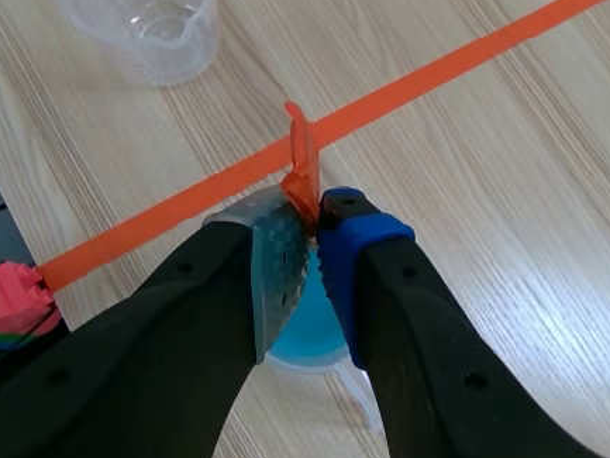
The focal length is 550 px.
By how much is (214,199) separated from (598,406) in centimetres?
30.8

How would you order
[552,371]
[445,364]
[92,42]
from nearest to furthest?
[445,364]
[552,371]
[92,42]

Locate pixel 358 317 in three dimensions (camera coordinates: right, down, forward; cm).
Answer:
(1.1, 1.8, 11.1)

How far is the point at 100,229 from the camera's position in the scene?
0.387 m

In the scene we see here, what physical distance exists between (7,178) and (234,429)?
22.6 cm

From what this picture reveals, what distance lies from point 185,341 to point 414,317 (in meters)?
0.034

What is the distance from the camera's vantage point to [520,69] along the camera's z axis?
0.424 metres

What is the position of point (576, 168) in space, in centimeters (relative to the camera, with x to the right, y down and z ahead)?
(21.3, -4.7, 40.9)

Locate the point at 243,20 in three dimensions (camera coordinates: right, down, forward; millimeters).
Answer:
(-47, -161, 421)

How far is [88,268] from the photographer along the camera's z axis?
15.00 inches

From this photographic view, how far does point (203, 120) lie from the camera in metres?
0.404

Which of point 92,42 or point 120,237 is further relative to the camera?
point 92,42

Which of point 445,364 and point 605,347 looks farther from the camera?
point 605,347

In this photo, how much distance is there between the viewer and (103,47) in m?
0.411

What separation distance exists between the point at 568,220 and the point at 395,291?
367 mm

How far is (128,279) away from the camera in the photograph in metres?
0.381

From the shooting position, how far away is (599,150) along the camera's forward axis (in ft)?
1.356

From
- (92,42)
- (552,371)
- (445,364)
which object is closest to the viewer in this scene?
(445,364)

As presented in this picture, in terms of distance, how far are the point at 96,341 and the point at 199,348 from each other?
0.019 metres

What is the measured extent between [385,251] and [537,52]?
40.2 centimetres

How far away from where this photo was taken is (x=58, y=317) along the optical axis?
1.267 ft

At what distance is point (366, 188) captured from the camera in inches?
15.73

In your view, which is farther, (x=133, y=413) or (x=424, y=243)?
(x=424, y=243)
